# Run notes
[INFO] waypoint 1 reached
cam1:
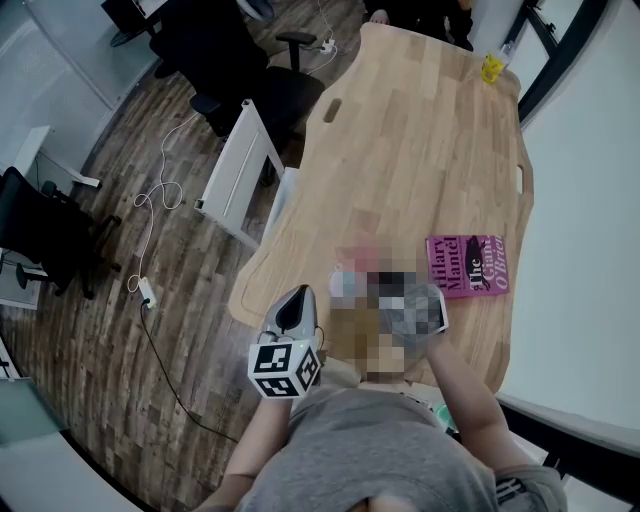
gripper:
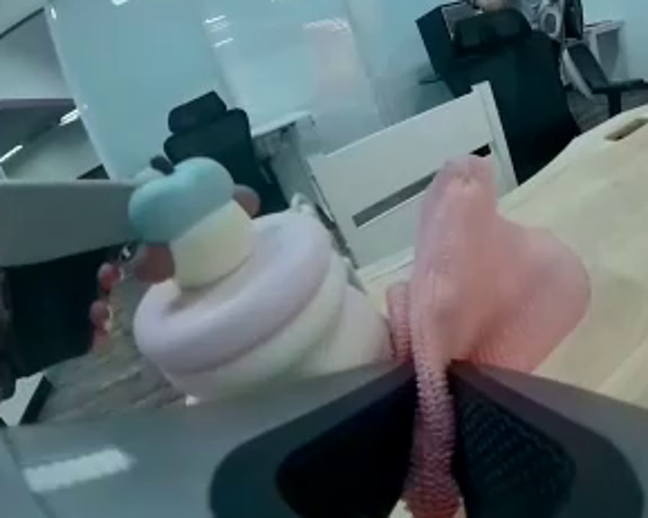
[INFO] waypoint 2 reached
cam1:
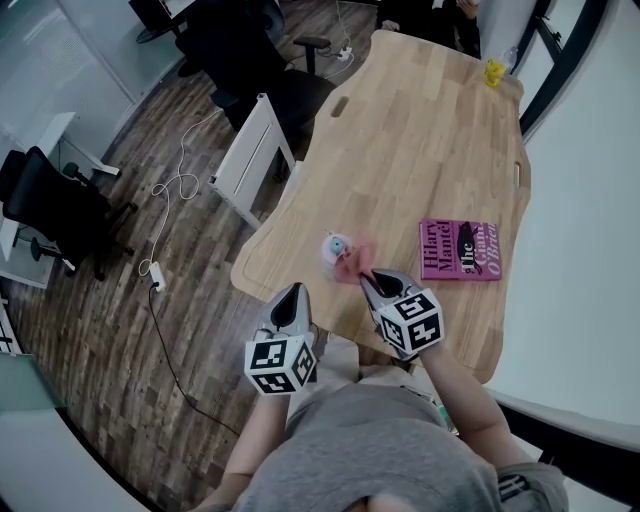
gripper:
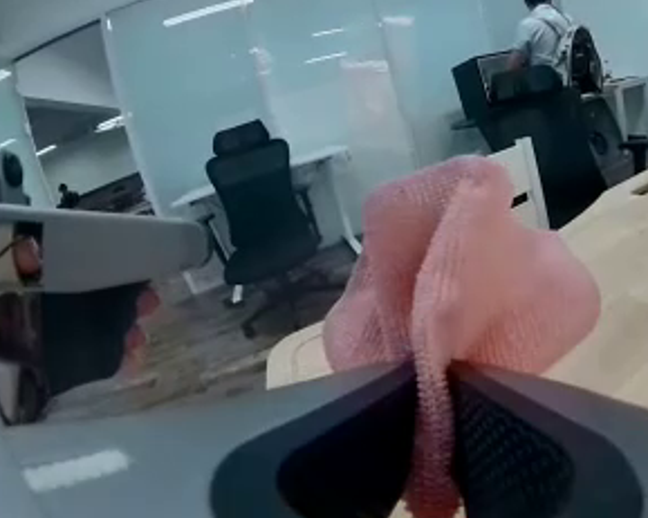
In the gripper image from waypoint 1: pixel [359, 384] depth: 0.09 m
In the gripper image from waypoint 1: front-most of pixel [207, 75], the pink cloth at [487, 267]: The pink cloth at [487, 267]
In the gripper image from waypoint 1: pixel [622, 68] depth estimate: 2.06 m
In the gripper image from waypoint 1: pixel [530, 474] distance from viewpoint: 0.06 m
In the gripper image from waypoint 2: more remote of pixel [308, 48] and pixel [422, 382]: Pixel [308, 48]
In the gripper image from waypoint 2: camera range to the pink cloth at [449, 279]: 0.10 m
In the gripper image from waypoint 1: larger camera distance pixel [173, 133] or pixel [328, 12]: Pixel [328, 12]
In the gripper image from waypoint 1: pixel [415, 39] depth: 2.49 m
